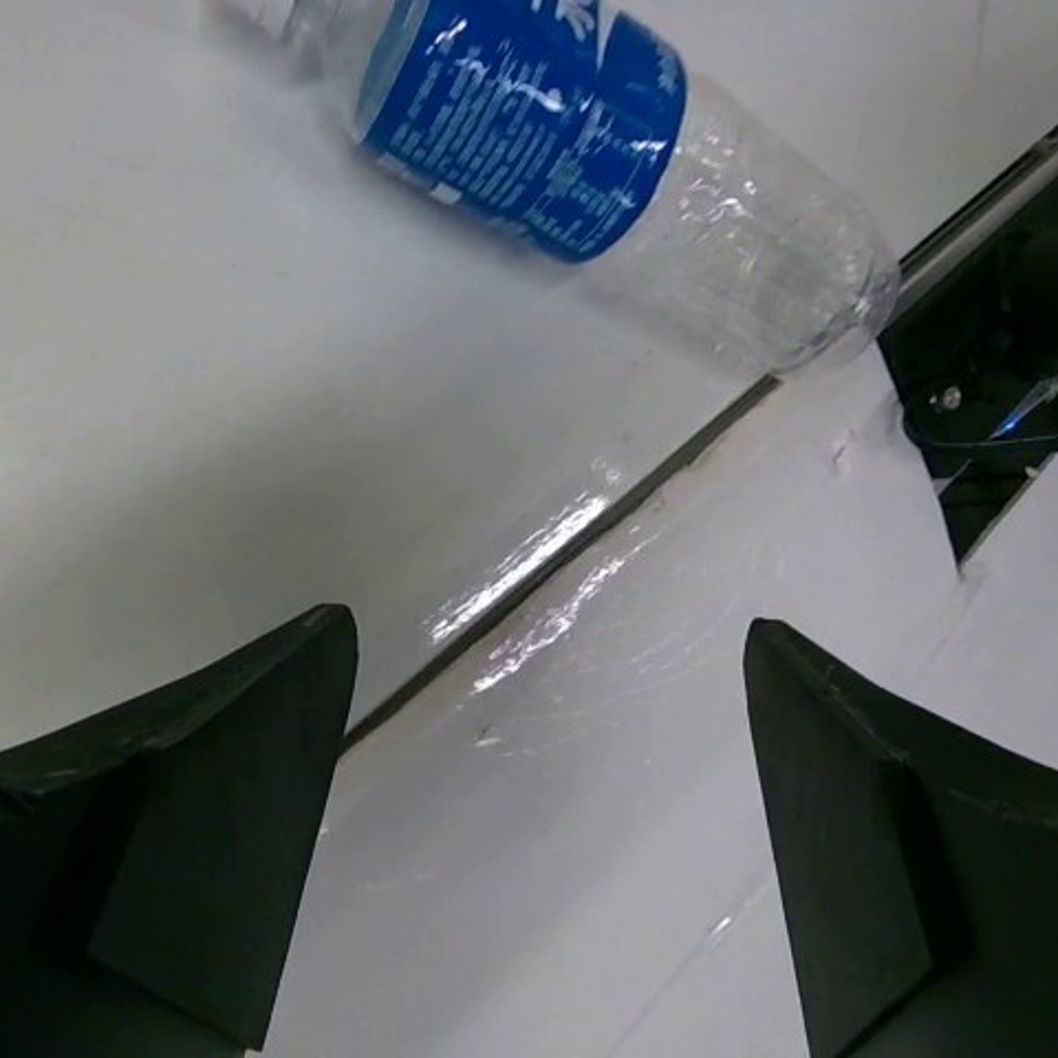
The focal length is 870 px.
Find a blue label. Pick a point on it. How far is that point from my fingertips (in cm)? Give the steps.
Where the fingertips would meet: pixel (544, 634), depth ≈ 14.9 cm
Blue label: pixel (532, 111), depth ≈ 20.4 cm
Forward = object depth - fingertip depth = 20.4 - 14.9 = 5.5 cm
Right of the fingertips ≈ -0.5 cm
Down from the fingertips ≈ -11.8 cm
Straight-line distance = sqrt(forward^2 + right^2 + down^2) = sqrt(5.5^2 + (-0.5)^2 + (-11.8)^2) = 13.0 cm
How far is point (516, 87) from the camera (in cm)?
20.1
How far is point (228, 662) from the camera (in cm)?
11.5
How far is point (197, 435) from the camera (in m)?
0.22
